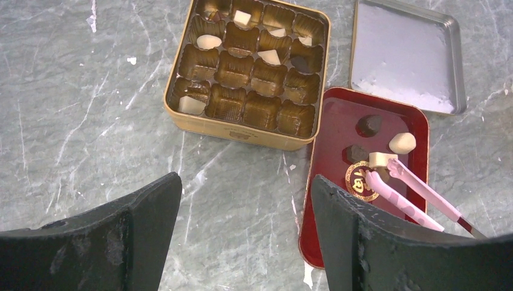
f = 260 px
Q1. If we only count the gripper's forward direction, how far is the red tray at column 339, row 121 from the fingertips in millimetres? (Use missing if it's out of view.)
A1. 186

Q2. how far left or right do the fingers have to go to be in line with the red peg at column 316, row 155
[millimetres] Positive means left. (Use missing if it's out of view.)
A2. missing

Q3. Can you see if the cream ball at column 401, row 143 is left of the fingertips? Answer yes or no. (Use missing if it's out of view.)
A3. No

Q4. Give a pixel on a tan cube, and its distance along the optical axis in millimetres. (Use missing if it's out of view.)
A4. column 382, row 159, 354 millimeters

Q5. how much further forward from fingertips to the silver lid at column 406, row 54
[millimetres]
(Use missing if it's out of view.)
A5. 301

